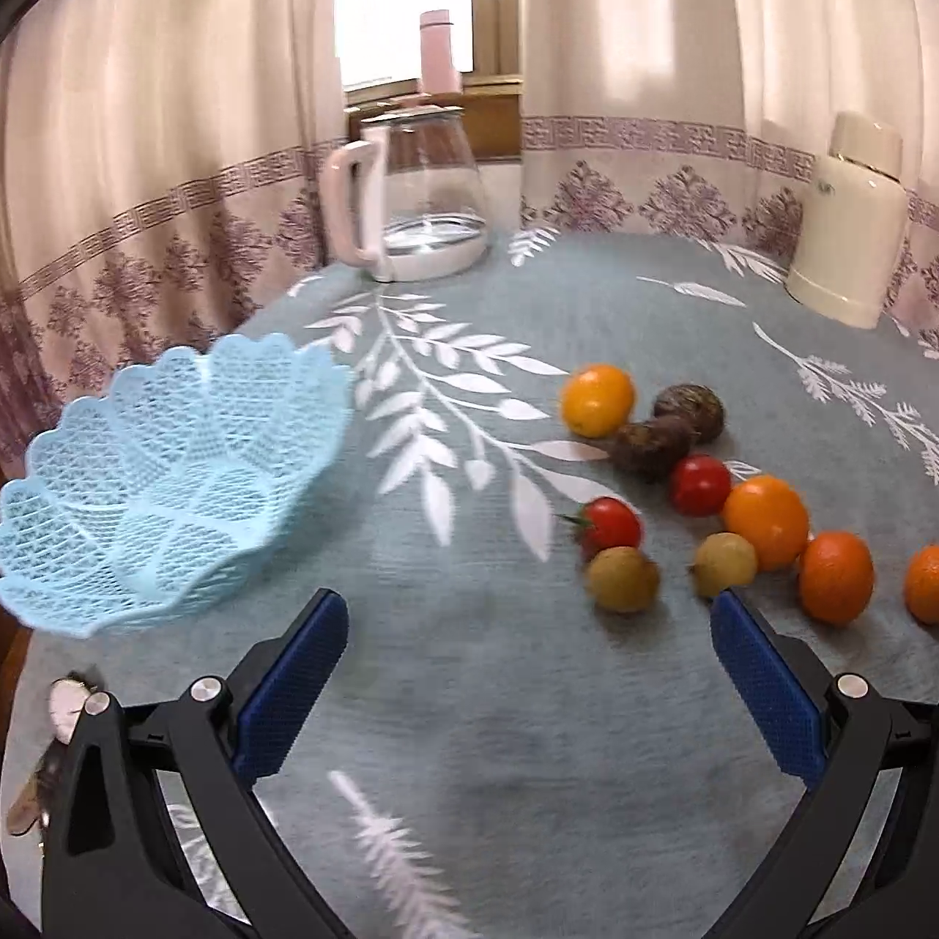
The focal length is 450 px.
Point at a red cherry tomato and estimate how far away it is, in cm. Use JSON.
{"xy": [699, 480], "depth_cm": 19.2}
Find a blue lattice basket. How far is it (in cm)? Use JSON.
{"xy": [162, 487], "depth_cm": 20.4}
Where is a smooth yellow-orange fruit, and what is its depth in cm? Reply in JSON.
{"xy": [838, 576], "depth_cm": 14.1}
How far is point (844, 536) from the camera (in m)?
0.15
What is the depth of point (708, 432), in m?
0.23
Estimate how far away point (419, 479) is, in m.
0.22
